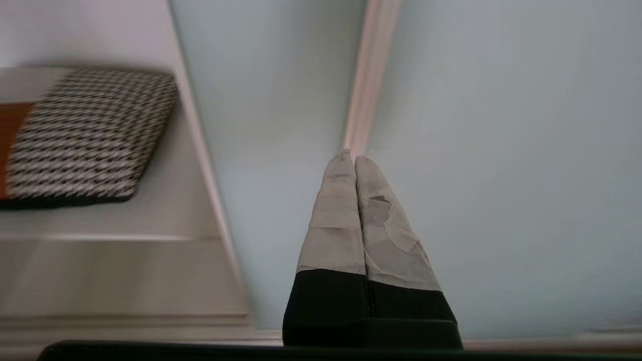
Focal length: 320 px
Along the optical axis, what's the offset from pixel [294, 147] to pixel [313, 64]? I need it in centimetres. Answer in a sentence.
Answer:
That's about -8.1 centimeters.
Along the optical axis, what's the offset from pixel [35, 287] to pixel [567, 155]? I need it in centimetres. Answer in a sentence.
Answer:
That's about -53.0 centimeters.
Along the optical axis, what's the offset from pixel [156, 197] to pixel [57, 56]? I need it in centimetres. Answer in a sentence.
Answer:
That's about 13.5 centimeters.
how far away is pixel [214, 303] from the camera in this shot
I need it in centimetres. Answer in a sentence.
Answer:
The depth is 96.3 centimeters.
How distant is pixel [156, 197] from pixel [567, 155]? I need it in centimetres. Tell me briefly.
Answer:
About 69.0 centimeters.
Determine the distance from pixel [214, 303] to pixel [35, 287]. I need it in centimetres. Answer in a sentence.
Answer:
My estimate is 50.8 centimeters.
